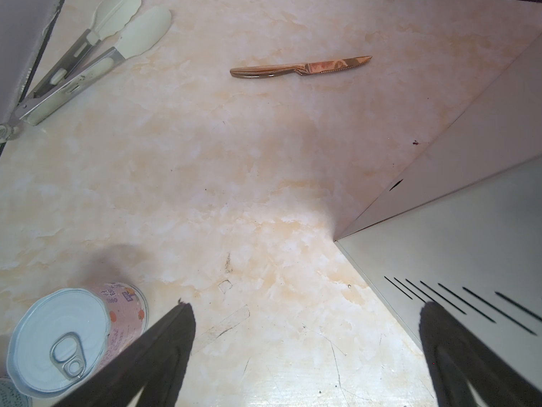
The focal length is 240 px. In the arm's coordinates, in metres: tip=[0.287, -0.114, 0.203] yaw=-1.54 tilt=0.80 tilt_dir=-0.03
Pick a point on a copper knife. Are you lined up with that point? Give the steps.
Copper knife: at (340, 64)
Spot straight below the gripper: (291, 288)
Offset right in the image ~ 0.069 m
Offset up in the image ~ 0.294 m
Image right, in the arm's axes = (cos(yaw), sin(yaw)) = (cos(-1.54), sin(-1.54)) = (0.031, -1.000)
Image up, in the arm's axes = (-sin(yaw), cos(yaw)) = (1.000, 0.031)
Move = offset right * image right + offset up * image up = 0.069 * (0.031, -1.000) + 0.294 * (1.000, 0.031) = (0.296, -0.060) m
New position = tip + move = (0.287, -0.114) + (0.296, -0.060) = (0.583, -0.174) m
Distance to move = sqrt(0.296**2 + (-0.060)**2) = 0.302 m
Lined up (within 0.02 m)? 0.302 >= 0.02, so no
